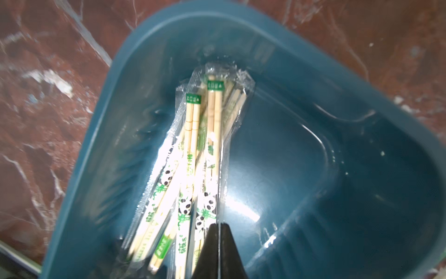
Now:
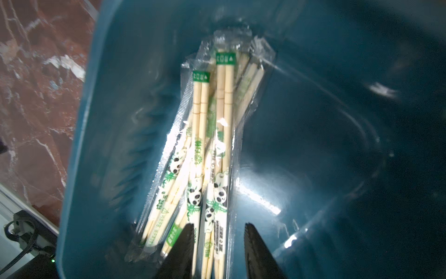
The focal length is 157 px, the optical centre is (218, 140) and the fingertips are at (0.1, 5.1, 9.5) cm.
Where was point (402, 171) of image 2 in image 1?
[351, 175]
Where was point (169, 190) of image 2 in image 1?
[159, 202]
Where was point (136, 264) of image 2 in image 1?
out of view
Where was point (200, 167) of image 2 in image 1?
[191, 178]
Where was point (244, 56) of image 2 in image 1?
[230, 83]
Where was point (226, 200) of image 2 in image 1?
[215, 207]
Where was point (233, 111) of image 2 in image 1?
[221, 128]
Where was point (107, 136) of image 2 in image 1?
[107, 152]
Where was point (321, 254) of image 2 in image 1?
[297, 249]
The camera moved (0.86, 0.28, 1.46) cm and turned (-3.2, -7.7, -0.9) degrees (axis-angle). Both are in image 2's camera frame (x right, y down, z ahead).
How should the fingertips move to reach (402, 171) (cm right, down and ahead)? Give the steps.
Same point in image 1: (351, 175)
Lens distortion: small, but non-square pixels can throw off triangulation
Estimated depth: about 8.2 cm
Right of the camera = (x - centre x) * depth / focal length = (402 - 218) * 8.2 / 157 = 9.6 cm
Down from the camera = (y - centre y) * depth / focal length = (171 - 140) * 8.2 / 157 = 1.6 cm
From the fingertips = (right, down, depth) - fingertips = (9.6, 1.6, 8.2) - (0.1, 5.1, 9.5) = (9.5, -3.5, -1.3) cm
Would closing now pinch that exact spot? no
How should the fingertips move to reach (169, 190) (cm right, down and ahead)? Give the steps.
Same point in image 1: (159, 202)
Lens distortion: small
With the camera's turn undone = (159, 202) rotated by (3.2, 7.7, 0.9) degrees = (182, 189)
Shift in x = 182 - 169 = 13 px
Pixels from centre = 182 - 218 = -36 px
Depth = (focal length * move right - pixels from centre * move ahead) / shift = (157 * 0.86 - (-36) * 1.46) / 13 = (135.02 - (-52.56)) / 13 = 187.58 / 13 = 14.4 cm
Right of the camera: about -4.5 cm
Down from the camera: about 4.3 cm
From the fingertips = (right, down, depth) - fingertips = (-4.5, 4.3, 14.4) - (0.1, 5.1, 9.5) = (-4.6, -0.8, 4.9) cm
Would closing now pinch that exact spot? no
